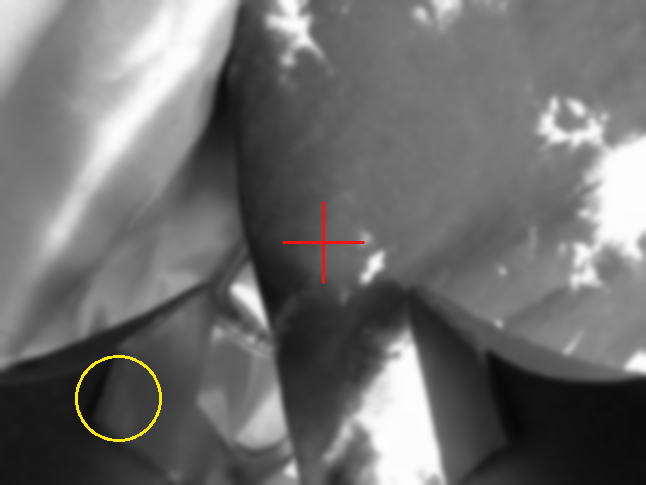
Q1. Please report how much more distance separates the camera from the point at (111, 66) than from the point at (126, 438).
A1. 4.0 cm

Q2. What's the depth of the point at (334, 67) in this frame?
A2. 13.9 cm

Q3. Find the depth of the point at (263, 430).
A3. 25.1 cm

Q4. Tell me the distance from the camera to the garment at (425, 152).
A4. 15.1 cm

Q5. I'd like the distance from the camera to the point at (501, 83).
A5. 16.0 cm

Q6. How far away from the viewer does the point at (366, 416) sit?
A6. 15.0 cm

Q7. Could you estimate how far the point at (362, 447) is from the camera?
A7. 15.0 cm

